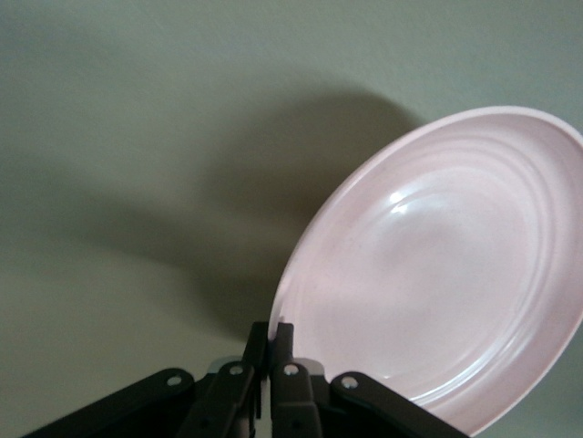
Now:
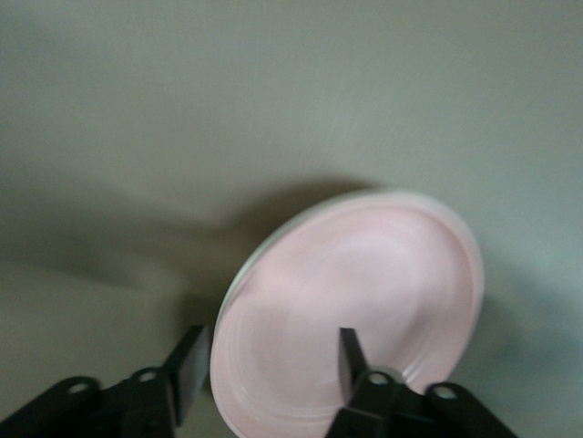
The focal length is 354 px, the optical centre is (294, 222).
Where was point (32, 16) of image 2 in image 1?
[225, 25]
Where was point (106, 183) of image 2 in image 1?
[268, 158]
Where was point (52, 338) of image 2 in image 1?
[220, 288]
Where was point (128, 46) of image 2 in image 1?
[292, 41]
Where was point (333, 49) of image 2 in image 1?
[462, 28]
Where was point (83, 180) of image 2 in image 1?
[251, 155]
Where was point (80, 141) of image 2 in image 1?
[251, 123]
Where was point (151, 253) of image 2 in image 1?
[299, 216]
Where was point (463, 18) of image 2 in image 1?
out of view
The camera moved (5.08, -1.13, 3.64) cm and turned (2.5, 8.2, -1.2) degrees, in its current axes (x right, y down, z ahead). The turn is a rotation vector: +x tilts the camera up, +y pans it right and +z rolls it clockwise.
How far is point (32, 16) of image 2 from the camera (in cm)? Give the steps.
Match in image 1: (225, 25)
Lens distortion: small
Corrected for the turn = (225, 25) rotated by (-2.5, -8.2, 1.2) degrees = (177, 36)
Shift in x = 177 - 32 = 145 px
Pixels from centre = 177 - 294 = -117 px
Depth = (focal length × move right - pixels from centre × move ahead) / shift = (354 × 5.08 - (-117) × 3.64) / 145 = (1798.32 - (-425.88)) / 145 = 2224.2 / 145 = 15.3 cm
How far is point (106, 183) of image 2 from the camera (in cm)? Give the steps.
Match in image 1: (268, 158)
Lens distortion: small
Corrected for the turn = (268, 158) rotated by (-2.5, -8.2, 1.2) degrees = (218, 172)
Shift in x = 218 - 106 = 112 px
Pixels from centre = 218 - 294 = -76 px
Depth = (focal length × move right - pixels from centre × move ahead) / shift = (354 × 5.08 - (-76) × 3.64) / 112 = (1798.32 - (-276.64)) / 112 = 2074.96 / 112 = 18.5 cm
